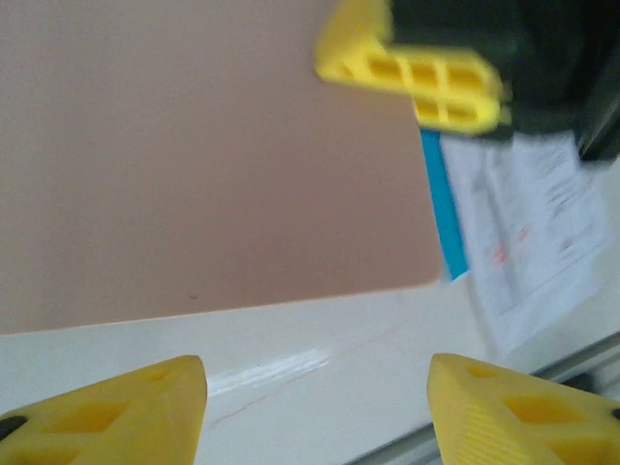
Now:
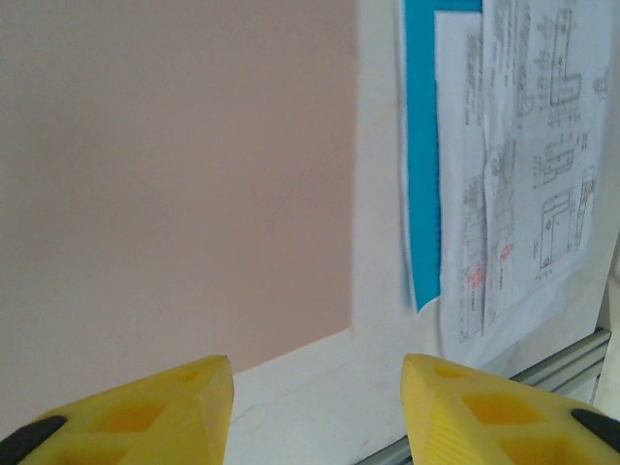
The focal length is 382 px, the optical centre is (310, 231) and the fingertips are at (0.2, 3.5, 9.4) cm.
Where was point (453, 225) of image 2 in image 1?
[468, 208]
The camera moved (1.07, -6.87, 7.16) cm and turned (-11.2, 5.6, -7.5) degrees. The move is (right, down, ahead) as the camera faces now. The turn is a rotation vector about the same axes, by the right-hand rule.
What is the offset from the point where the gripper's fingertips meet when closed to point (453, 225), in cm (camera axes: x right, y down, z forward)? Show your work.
Match in image 1: (468, 208)
Lens distortion: small
With the camera's turn undone = (468, 208) rotated by (11.2, -5.6, 7.5) degrees = (436, 152)
Disparity in y = 152 - 225 = -73 px
Pixels from centre = 152 - 231 = -79 px
Depth = (focal length * move down - pixels from centre * move ahead) / disparity = (382 * (-6.87) - (-79) * 7.16) / (-73) = (-2624.34 - (-565.64)) / (-73) = -2058.7 / (-73) = 28.2 cm
Right of the camera = (x - centre x) * depth / focal length = (453 - 310) * 28.2 / 382 = 10.6 cm
Down from the camera = (y - centre y) * depth / focal length = (225 - 231) * 28.2 / 382 = -0.4 cm
Offset = (right, down, depth) - fingertips = (10.6, -0.4, 28.2) - (0.2, 3.5, 9.4) = (10.4, -3.9, 18.8) cm
Between the fingers? no
